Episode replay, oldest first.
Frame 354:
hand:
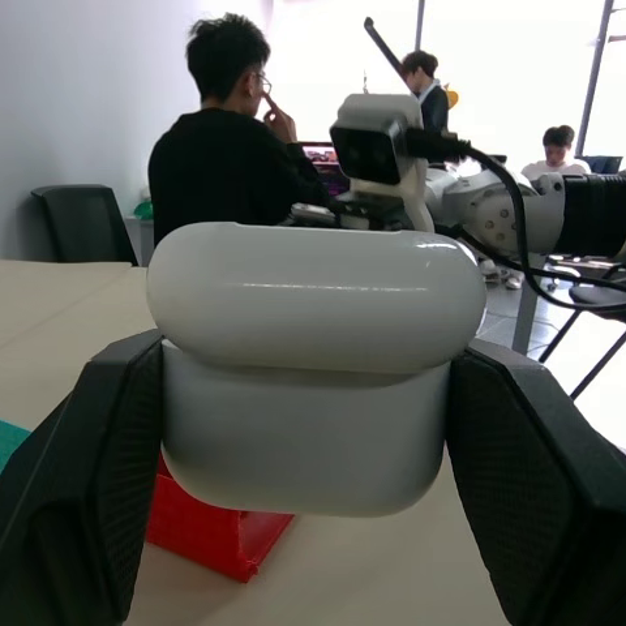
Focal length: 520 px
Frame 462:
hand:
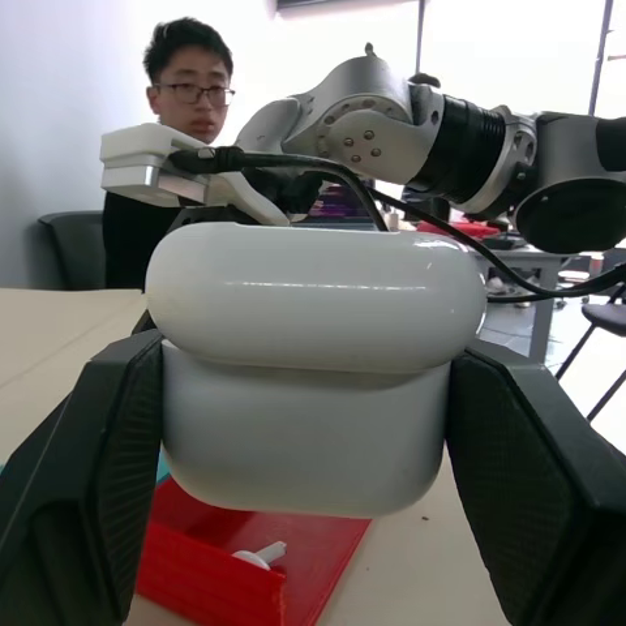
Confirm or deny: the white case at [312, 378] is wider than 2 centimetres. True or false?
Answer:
true
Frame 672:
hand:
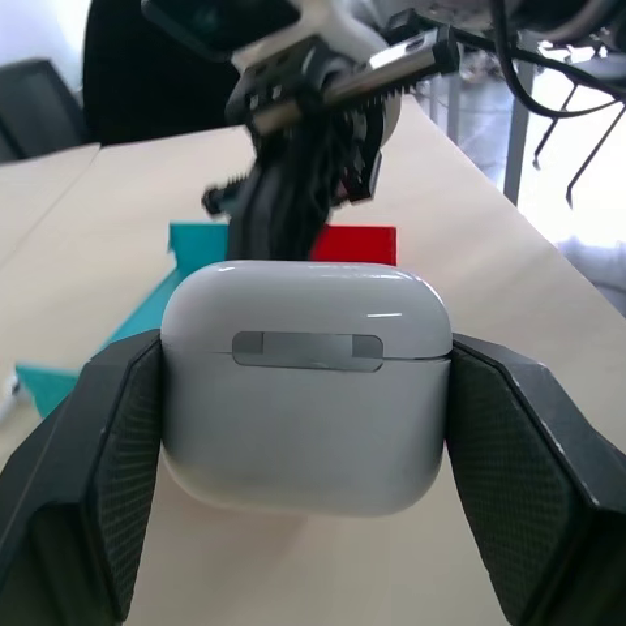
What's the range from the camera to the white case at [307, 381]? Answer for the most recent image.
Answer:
Close to 8.7 centimetres.
